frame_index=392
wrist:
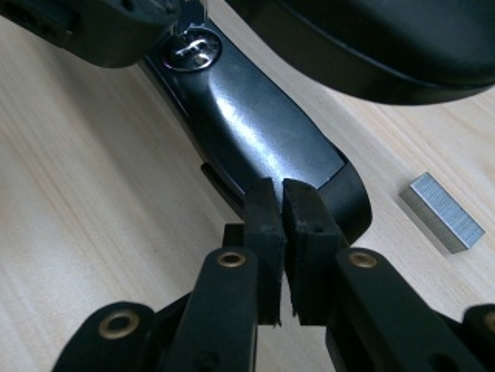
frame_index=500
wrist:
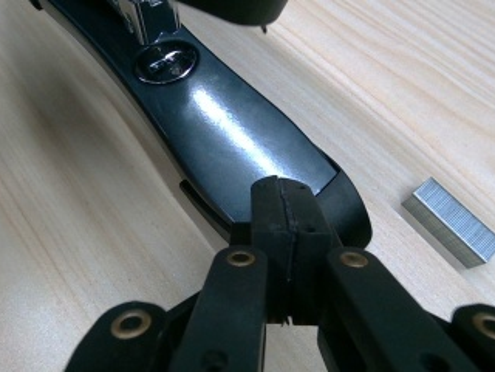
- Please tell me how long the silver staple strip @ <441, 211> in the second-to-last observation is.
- 0.03 meters
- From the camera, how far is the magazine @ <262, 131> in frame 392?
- 0.14 meters
